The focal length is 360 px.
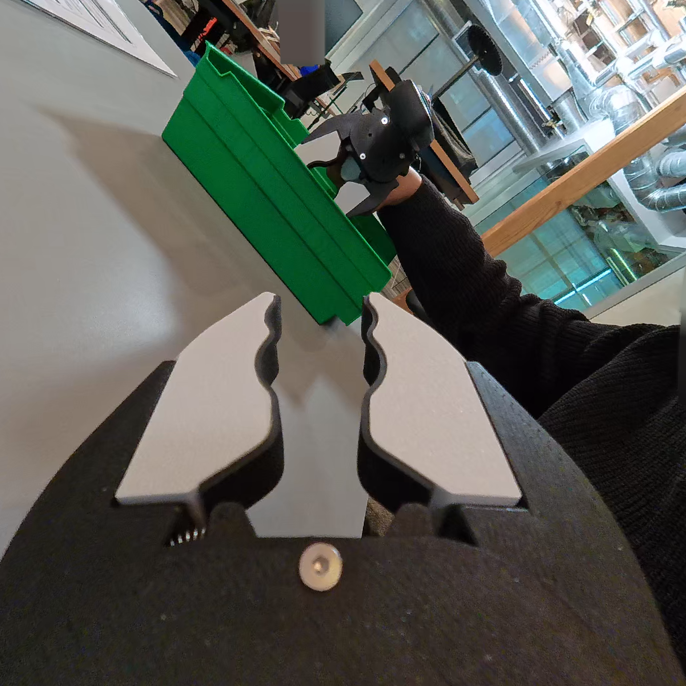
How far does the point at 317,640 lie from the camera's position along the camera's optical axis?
0.04 m

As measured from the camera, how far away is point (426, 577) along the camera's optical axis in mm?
51

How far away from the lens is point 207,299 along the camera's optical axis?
26.9 cm

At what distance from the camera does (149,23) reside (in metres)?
0.56

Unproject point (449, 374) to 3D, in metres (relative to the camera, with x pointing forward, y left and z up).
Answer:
(0.090, -0.026, -0.007)

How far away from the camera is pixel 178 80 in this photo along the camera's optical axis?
1.669 ft

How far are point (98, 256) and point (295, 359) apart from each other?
16.9 centimetres

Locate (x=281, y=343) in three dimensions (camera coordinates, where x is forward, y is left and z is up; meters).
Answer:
(0.320, 0.056, 0.002)

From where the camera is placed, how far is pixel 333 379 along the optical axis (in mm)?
360

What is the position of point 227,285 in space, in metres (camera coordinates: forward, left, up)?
(0.302, 0.100, 0.051)

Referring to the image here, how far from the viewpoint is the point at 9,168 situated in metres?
0.19

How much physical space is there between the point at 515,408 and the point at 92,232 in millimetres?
251

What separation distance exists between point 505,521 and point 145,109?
18.94 inches

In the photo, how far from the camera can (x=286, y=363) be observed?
0.31 metres

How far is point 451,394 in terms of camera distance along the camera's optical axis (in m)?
0.08

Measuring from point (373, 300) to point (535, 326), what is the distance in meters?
0.41

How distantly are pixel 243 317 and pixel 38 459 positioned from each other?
0.336 feet

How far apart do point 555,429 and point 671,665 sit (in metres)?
0.35
